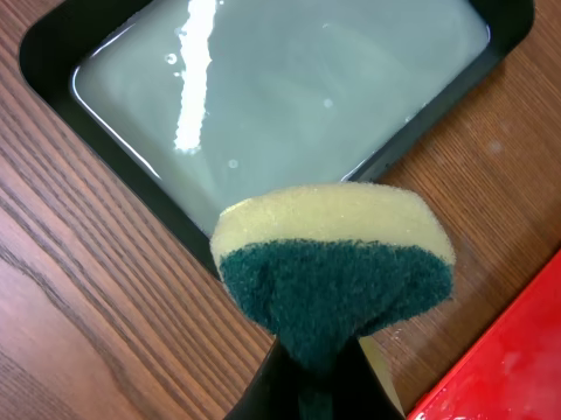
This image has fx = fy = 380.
What's the distance from my viewpoint to point (119, 21), in centimeters?
=> 24.8
depth of point (4, 109)
Give it in centimeters.
=> 25.3
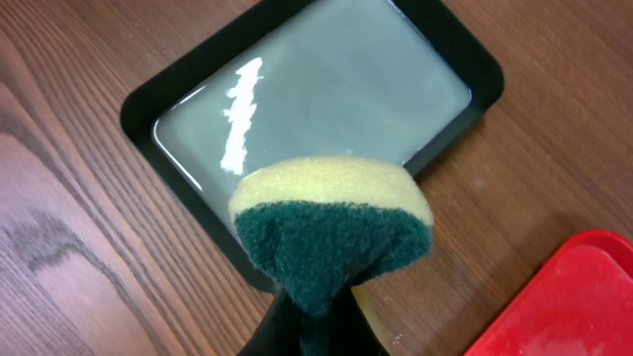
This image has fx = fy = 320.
What's the distance from my viewpoint to point (354, 72), in centimeters?
=> 29.6
depth of point (64, 114)
Give it in centimeters.
=> 27.2
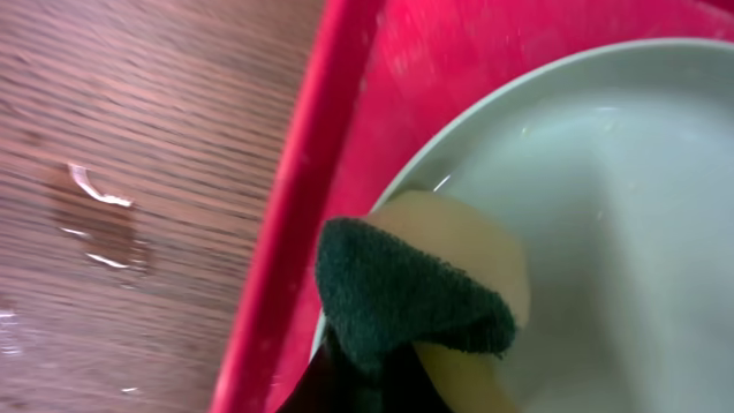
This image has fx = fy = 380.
What's the distance from my viewpoint to point (293, 339), in centimeters?
=> 11.3
depth of point (568, 288)
Give it in centimeters.
=> 11.6
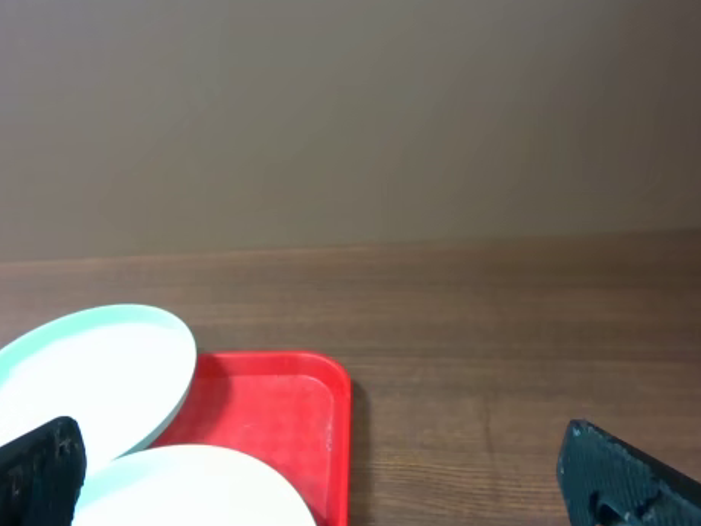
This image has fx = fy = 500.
What's the distance from my viewpoint to point (474, 445), in centimeters?
=> 32.5
depth of point (275, 503)
Give it in centimeters.
=> 27.4
